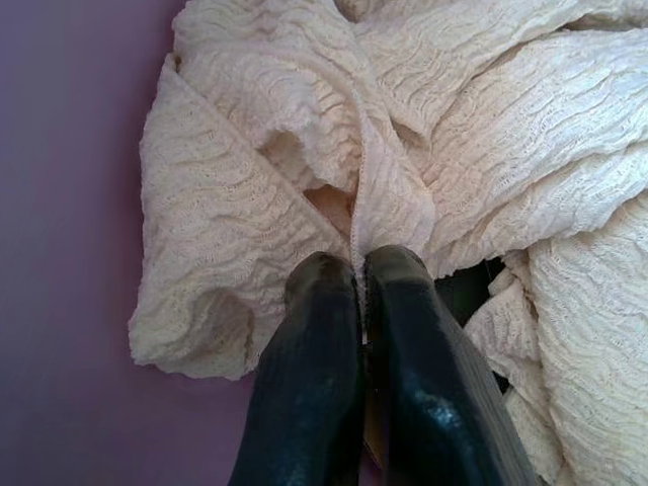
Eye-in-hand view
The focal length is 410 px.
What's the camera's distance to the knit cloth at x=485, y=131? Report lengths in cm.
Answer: Maybe 10.3 cm.
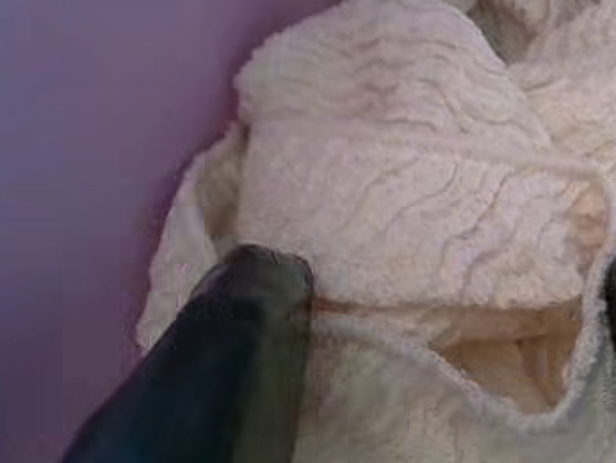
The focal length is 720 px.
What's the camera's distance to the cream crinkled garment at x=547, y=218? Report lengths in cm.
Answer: Maybe 9.1 cm.
